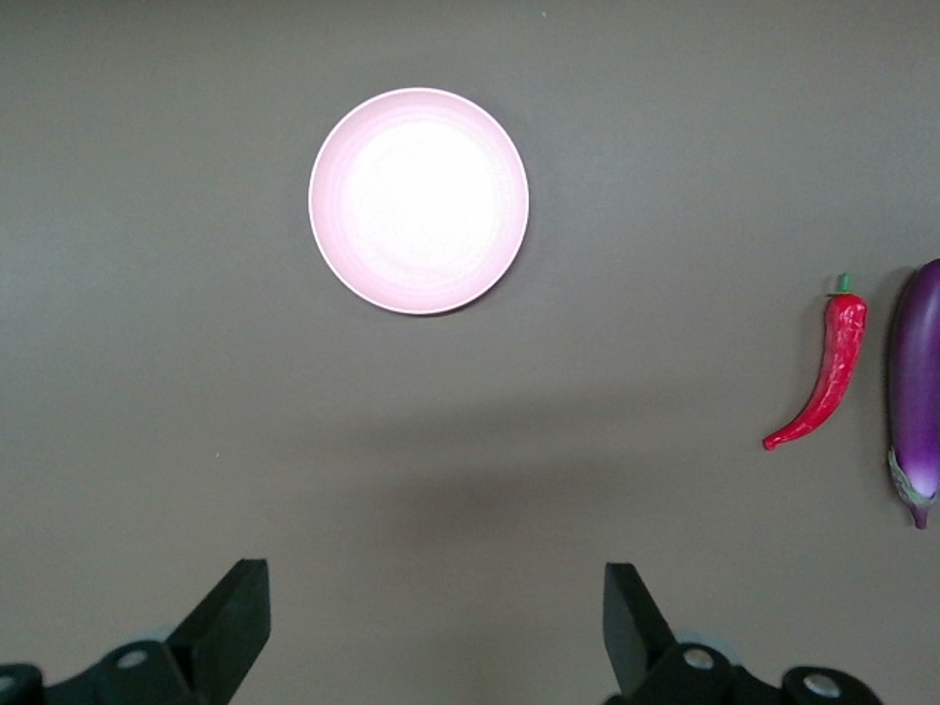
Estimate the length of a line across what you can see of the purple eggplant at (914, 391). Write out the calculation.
Real size ≈ 23.5 cm
Opposite edges: (914, 275), (914, 519)
Size in the image = 519 - 275 = 244 px
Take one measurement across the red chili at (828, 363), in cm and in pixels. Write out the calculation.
Real size ≈ 14.2 cm
Opposite edges: (793, 439), (860, 297)
Size in the image = sqrt((860 - 793)^2 + (439 - 297)^2) = 157 px
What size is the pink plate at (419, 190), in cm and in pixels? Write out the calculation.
Real size ≈ 19.7 cm
Opposite edges: (340, 279), (497, 122)
Size in the image = sqrt((497 - 340)^2 + (279 - 122)^2) = 222 px
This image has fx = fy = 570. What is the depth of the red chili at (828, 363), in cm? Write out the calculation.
Distance = focal length * real size / size in the image = 570 * 14.2 / 157 = 51.6 cm
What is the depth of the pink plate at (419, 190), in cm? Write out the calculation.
Distance = focal length * real size / size in the image = 570 * 19.7 / 222 = 50.6 cm
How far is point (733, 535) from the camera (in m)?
0.556
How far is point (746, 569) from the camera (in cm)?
56.0
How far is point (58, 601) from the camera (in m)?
0.592
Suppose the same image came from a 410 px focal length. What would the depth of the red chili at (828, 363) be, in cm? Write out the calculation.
Distance = focal length * real size / size in the image = 410 * 14.2 / 157 = 37.1 cm
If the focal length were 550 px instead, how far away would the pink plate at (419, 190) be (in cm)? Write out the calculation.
Distance = focal length * real size / size in the image = 550 * 19.7 / 222 = 48.8 cm
